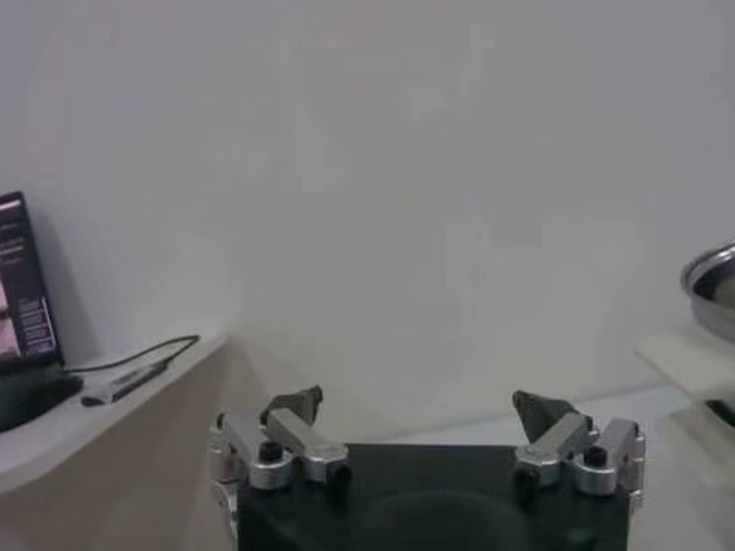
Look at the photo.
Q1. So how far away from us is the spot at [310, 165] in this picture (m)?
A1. 0.644 m.

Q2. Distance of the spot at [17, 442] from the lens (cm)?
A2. 44.6 cm.

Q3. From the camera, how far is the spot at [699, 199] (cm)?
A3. 56.9 cm.

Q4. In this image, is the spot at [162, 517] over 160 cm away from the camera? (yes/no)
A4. No.

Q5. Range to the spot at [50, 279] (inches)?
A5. 28.9 in.

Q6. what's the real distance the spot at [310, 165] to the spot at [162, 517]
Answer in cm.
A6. 59.0 cm.

